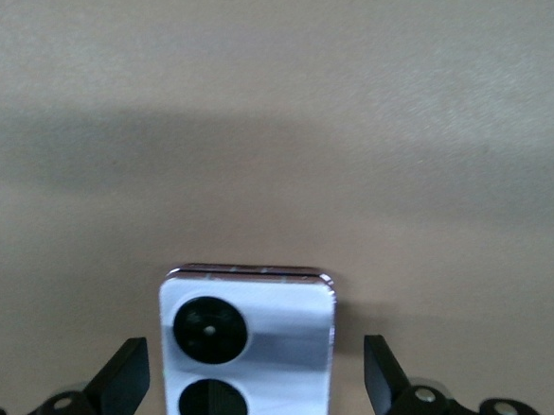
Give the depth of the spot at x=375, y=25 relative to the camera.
13.8 cm
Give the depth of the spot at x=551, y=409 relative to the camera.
16.9 cm
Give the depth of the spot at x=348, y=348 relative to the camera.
16.7 cm
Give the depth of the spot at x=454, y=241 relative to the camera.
15.4 cm
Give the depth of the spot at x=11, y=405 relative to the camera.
18.3 cm
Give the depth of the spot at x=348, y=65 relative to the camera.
14.1 cm
